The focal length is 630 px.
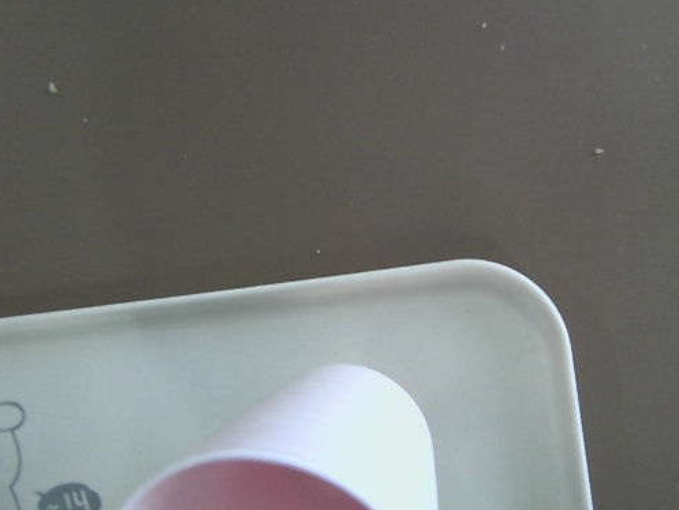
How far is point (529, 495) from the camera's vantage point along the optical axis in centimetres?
23.2

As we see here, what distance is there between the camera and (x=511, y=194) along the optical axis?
0.741 feet

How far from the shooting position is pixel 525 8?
22.0cm

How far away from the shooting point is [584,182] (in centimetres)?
22.0

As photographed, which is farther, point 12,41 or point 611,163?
point 12,41

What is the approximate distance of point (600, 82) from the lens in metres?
0.217

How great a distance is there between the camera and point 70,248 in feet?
0.864

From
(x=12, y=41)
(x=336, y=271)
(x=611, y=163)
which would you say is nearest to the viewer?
(x=611, y=163)

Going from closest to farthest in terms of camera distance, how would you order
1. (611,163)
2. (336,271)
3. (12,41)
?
(611,163), (336,271), (12,41)

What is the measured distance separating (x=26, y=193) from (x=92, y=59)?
0.201ft

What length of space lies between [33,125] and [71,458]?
13.7 centimetres

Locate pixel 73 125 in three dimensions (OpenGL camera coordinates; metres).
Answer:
(-0.107, 0.053, -0.259)

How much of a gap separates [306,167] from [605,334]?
126 millimetres

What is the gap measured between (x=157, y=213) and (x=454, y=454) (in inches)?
5.79

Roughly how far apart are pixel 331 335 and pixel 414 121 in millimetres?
87

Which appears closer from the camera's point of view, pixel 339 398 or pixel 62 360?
pixel 339 398

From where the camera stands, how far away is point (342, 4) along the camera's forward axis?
23.4 cm

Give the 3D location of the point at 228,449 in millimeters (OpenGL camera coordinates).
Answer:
(-36, -63, -213)

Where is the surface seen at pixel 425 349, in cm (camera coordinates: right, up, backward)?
(3.2, -3.5, -23.5)

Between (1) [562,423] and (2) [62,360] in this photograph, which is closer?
(1) [562,423]

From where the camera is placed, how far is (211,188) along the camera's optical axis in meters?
0.249

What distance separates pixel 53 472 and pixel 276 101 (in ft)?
0.580

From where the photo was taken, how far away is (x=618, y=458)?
225 mm
